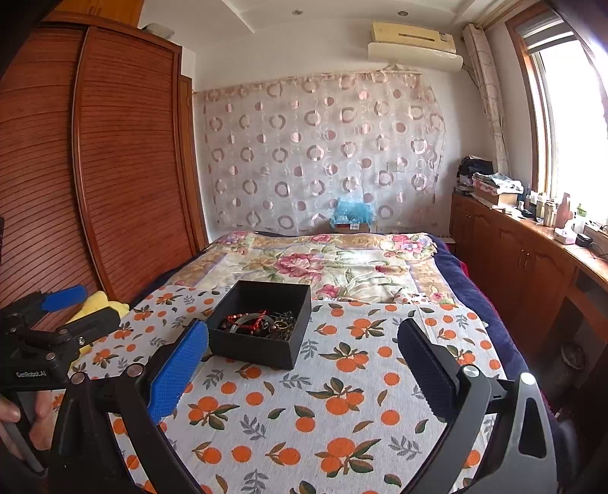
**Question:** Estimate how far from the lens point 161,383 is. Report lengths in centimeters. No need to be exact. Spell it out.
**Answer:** Six centimetres

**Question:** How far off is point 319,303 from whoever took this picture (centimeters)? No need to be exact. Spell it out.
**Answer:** Forty-one centimetres

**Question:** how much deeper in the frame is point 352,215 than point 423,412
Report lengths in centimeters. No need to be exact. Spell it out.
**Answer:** One hundred eighty-five centimetres

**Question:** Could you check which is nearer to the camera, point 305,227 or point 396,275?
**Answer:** Point 396,275

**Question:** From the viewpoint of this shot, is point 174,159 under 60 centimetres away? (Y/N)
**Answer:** N

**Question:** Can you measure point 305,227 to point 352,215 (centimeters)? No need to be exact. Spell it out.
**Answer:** Forty-seven centimetres

